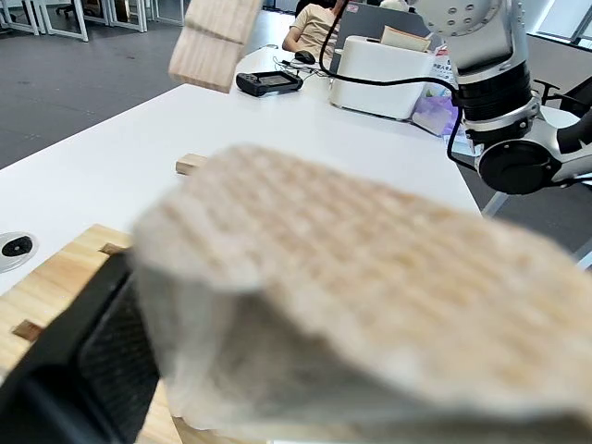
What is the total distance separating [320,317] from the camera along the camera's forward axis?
6.2 cm

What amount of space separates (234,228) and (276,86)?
0.900 metres

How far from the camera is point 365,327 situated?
0.199ft

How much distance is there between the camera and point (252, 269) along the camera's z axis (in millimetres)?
62

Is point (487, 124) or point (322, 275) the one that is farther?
point (487, 124)

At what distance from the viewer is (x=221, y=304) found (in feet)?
0.206

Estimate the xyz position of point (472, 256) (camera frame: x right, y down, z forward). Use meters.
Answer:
(0.047, 0.006, 0.075)

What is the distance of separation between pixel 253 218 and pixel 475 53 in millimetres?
349

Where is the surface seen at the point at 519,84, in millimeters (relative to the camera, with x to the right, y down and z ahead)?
(240, -160, 297)

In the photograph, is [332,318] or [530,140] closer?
[332,318]

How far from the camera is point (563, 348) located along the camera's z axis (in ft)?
0.192

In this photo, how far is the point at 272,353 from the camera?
62mm

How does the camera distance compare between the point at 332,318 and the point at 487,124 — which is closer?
the point at 332,318

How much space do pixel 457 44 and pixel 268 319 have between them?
354 millimetres

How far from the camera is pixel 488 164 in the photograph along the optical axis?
0.344 meters

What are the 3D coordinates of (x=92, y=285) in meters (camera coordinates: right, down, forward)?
(-0.045, 0.011, 0.063)

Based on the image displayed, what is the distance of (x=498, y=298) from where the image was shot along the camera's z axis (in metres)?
0.065

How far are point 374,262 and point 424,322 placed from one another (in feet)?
0.055

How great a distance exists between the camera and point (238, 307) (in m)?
0.063
